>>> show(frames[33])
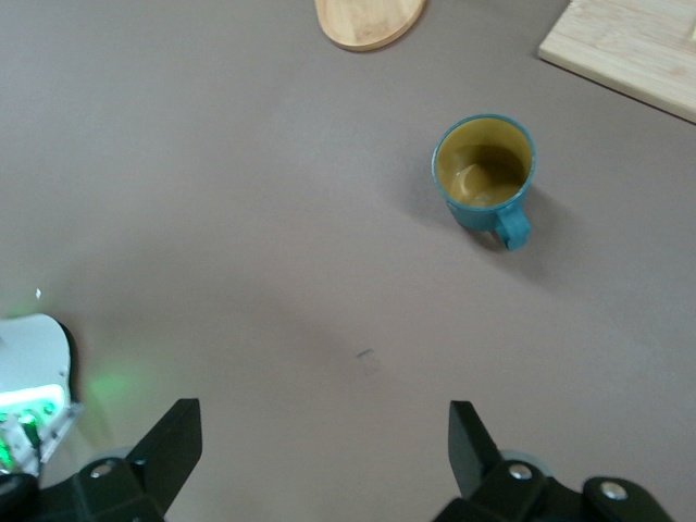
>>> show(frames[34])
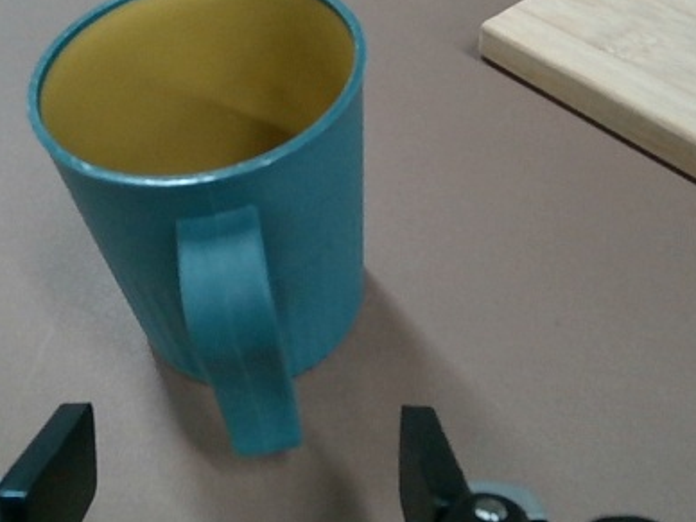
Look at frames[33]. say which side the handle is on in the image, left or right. right
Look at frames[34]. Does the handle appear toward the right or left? left
